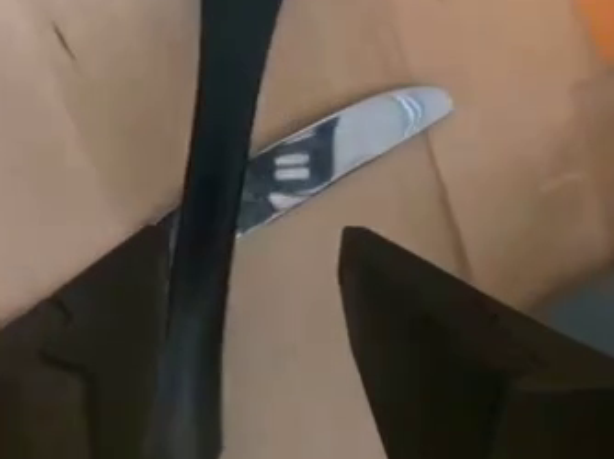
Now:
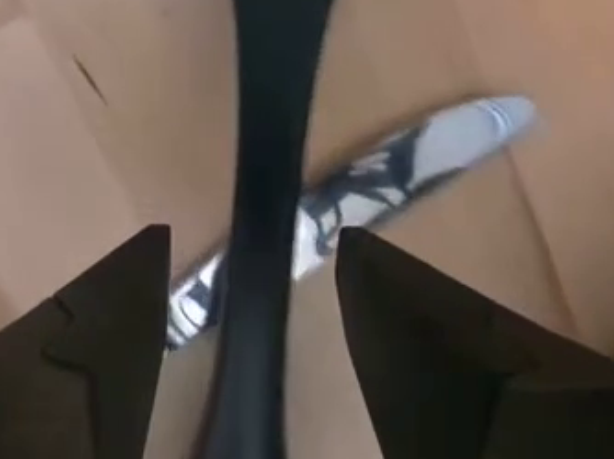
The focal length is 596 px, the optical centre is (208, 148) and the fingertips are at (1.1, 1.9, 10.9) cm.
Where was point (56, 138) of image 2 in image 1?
[26, 98]
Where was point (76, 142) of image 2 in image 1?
[45, 103]
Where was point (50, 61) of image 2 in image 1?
[29, 25]
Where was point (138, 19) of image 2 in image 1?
out of view
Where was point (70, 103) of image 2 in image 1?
[43, 66]
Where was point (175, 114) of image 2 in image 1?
[138, 84]
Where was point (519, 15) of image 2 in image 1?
[439, 18]
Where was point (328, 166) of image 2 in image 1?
[268, 141]
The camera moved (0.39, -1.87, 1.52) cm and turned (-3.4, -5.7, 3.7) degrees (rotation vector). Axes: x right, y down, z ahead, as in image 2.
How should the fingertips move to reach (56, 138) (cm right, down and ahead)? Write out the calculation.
Match in image 1: (26, 98)
Lens distortion: small
Corrected for the turn = (26, 98) rotated by (3.4, 5.7, -3.7) degrees = (84, 74)
Shift in y = 74 - 138 = -64 px
Pixels from centre = 74 - 148 = -74 px
Depth = (focal length * move down - pixels from centre * move ahead) / shift = (596 * (-1.87) - (-74) * 1.52) / (-64) = (-1114.52 - (-112.48)) / (-64) = -1002.04 / (-64) = 15.7 cm
Right of the camera = (x - centre x) * depth / focal length = (56 - 208) * 15.7 / 596 = -4.0 cm
Down from the camera = (y - centre y) * depth / focal length = (138 - 148) * 15.7 / 596 = -0.3 cm
From the fingertips = (right, down, depth) - fingertips = (-4.0, -0.3, 15.7) - (1.1, 1.9, 10.9) = (-5.1, -2.2, 4.8) cm
Between the fingers? no
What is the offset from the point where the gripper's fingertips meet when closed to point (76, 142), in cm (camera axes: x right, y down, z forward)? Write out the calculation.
Match in image 1: (45, 103)
Lens distortion: small
Corrected for the turn = (45, 103) rotated by (3.4, 5.7, -3.7) degrees = (103, 77)
Shift in y = 77 - 142 = -65 px
Pixels from centre = 77 - 148 = -71 px
Depth = (focal length * move down - pixels from centre * move ahead) / shift = (596 * (-1.87) - (-71) * 1.52) / (-65) = (-1114.52 - (-107.92)) / (-65) = -1006.6 / (-65) = 15.5 cm
Right of the camera = (x - centre x) * depth / focal length = (76 - 208) * 15.5 / 596 = -3.4 cm
Down from the camera = (y - centre y) * depth / focal length = (142 - 148) * 15.5 / 596 = -0.2 cm
From the fingertips = (right, down, depth) - fingertips = (-3.4, -0.2, 15.5) - (1.1, 1.9, 10.9) = (-4.5, -2.1, 4.6) cm
Between the fingers? no
